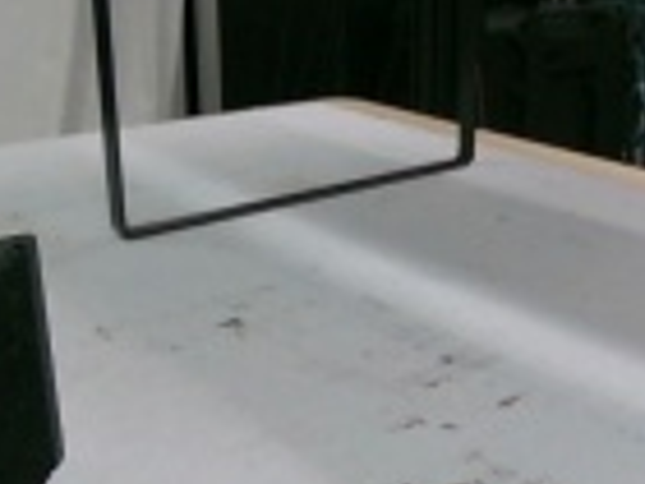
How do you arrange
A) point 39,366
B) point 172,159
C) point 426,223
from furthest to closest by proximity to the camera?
point 172,159 → point 426,223 → point 39,366

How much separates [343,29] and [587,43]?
1.745 feet

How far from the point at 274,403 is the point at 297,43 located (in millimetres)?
1896

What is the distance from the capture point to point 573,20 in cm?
195.8

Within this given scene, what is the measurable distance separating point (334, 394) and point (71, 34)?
175.2 centimetres

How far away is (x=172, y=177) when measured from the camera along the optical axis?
20.63 inches

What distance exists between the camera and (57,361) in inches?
12.62

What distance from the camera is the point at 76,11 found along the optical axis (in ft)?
6.309

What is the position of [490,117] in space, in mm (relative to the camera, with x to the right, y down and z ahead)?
(338, -248, 1964)

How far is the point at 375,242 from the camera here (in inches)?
16.41

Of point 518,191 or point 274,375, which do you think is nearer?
point 274,375

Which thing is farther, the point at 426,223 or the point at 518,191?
the point at 518,191

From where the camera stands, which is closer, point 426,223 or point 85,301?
point 85,301

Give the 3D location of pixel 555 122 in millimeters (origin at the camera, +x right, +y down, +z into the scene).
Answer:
(473, -243, 1982)

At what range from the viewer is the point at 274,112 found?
2.171 ft

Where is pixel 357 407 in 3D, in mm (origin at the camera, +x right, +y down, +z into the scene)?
(11, 46, 284)

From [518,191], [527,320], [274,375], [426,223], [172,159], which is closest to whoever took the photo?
[274,375]

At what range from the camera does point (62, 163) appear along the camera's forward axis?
550 millimetres

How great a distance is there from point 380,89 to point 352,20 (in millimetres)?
174

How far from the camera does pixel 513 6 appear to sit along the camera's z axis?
6.906ft

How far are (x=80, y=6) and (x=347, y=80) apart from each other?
0.594m

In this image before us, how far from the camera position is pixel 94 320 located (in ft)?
1.150

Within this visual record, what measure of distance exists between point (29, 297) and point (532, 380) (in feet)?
0.727
